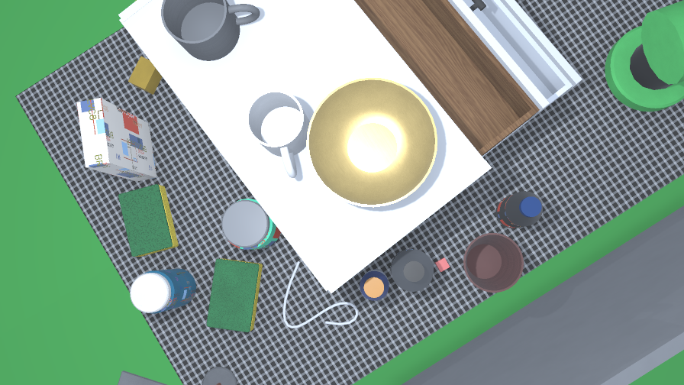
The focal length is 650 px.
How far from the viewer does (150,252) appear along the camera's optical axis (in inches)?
43.01

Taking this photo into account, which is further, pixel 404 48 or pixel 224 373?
pixel 224 373

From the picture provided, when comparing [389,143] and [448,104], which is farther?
[448,104]

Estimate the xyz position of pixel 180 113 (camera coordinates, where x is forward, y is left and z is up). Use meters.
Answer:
(1.140, 0.285, 0.140)

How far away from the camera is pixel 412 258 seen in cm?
95.8

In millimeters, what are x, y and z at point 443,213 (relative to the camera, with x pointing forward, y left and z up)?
(1095, -172, -36)

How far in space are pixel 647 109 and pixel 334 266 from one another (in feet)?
1.976

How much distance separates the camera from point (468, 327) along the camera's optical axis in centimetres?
169.8

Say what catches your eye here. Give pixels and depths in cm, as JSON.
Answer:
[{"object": "jar", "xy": [162, 290], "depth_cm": 97.1}, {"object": "sponge", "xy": [234, 295], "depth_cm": 107.1}, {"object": "mug", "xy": [279, 125], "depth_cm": 89.1}]

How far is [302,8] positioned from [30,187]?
124.1 centimetres

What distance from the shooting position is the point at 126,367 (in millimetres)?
1747

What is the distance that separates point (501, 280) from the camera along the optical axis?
40.58 inches

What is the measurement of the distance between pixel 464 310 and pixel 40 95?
83.8 centimetres

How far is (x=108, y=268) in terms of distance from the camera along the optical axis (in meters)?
1.773

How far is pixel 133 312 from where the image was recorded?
1.758 metres

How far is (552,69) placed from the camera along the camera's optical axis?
1.018 meters

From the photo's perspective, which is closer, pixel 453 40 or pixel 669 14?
pixel 669 14

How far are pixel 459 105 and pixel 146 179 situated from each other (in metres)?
0.555
